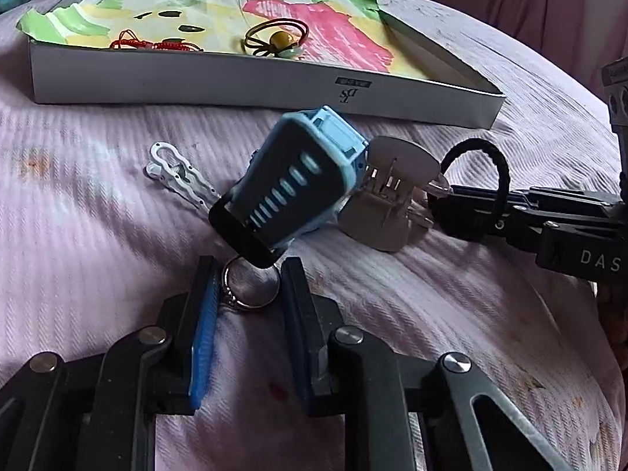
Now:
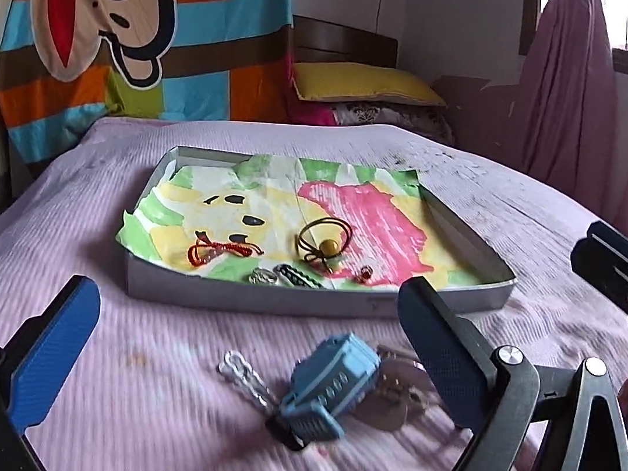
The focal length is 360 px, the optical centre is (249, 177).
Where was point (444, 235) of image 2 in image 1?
[412, 56]
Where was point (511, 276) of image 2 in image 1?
[498, 91]
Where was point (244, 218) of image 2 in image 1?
[181, 27]
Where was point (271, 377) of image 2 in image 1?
[219, 177]
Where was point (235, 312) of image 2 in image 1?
[168, 105]
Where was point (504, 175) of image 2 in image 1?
[471, 21]
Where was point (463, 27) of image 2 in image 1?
out of view
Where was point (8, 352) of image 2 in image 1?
on the gripper
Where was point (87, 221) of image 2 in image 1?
out of view
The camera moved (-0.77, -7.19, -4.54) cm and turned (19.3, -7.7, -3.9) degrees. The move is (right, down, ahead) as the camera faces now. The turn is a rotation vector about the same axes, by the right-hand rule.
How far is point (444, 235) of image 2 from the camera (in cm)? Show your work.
In image 1: (412, 56)
Lens distortion: too large to triangulate
Estimated depth ≈ 39.8 cm
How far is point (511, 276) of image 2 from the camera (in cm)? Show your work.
In image 1: (498, 91)
Lens distortion: too large to triangulate
Estimated depth ≈ 27.5 cm
